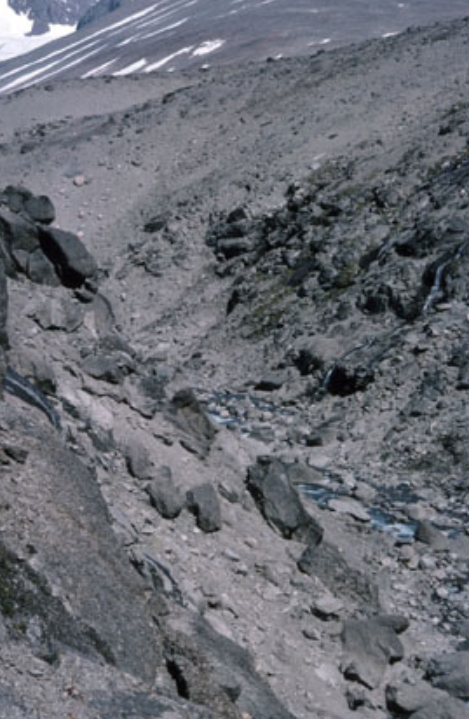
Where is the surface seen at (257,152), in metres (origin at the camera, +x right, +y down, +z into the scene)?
(0.97, -8.84, 36.63)

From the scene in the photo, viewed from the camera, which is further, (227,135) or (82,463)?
(227,135)

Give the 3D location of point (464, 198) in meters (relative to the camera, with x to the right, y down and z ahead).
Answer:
(6.69, -4.70, 25.05)

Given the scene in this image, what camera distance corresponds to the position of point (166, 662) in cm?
827

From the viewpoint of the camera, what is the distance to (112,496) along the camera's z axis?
35.8 ft

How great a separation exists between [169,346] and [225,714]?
2011cm

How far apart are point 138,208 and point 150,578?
29276 millimetres

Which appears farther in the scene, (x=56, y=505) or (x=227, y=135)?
(x=227, y=135)

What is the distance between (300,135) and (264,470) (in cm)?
2516

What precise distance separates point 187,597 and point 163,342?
18131 mm

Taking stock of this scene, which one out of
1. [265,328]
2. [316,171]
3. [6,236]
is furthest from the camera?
[316,171]

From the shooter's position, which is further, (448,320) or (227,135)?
(227,135)

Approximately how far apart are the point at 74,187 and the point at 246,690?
33326 mm

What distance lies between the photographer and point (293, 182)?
33055 millimetres

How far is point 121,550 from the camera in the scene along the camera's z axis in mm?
9028

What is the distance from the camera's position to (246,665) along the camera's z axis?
9.15 metres

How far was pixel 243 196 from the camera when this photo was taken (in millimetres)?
34067

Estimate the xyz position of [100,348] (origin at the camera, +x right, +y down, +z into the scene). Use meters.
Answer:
(-2.43, -0.21, 15.54)

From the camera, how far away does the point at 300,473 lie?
17.4m

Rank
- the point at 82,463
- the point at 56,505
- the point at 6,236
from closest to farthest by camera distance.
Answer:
1. the point at 56,505
2. the point at 82,463
3. the point at 6,236

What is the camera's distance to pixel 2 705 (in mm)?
5623

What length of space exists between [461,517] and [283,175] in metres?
20.4

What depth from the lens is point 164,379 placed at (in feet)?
53.6
